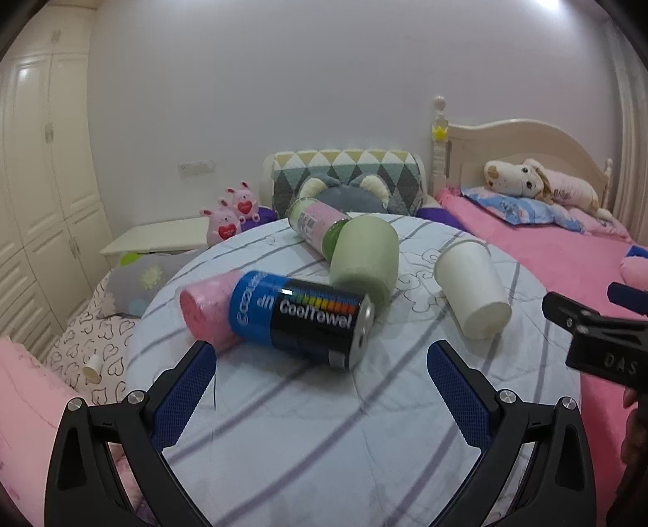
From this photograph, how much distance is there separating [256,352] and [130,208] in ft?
5.828

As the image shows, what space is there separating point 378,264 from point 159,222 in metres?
1.643

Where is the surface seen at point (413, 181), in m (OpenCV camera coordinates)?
(0.391, -0.360, 1.030)

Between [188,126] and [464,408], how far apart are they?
1531 millimetres

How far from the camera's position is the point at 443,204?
1.090m

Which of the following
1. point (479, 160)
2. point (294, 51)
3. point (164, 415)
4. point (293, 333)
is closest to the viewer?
point (164, 415)

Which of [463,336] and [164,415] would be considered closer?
[164,415]

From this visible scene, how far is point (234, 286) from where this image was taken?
0.213m

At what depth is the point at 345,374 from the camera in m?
0.192

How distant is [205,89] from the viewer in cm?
100.3

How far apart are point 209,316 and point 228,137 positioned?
1253 mm

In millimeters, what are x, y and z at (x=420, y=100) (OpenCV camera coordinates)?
(469, -793, 993)

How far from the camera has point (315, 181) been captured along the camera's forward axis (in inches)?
38.70

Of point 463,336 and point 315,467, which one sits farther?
point 463,336

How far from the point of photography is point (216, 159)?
120.8 centimetres

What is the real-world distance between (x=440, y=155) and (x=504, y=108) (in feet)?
1.749

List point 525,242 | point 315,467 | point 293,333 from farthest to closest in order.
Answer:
point 525,242
point 293,333
point 315,467

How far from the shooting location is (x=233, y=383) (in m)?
0.182

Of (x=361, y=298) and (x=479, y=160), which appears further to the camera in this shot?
(x=479, y=160)

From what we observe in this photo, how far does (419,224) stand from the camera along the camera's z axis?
45.3cm

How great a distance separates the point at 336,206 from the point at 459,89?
91.9 cm

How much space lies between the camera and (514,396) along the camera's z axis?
59 millimetres

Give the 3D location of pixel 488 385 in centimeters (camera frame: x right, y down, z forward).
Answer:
(5.8, 4.2, 6.9)
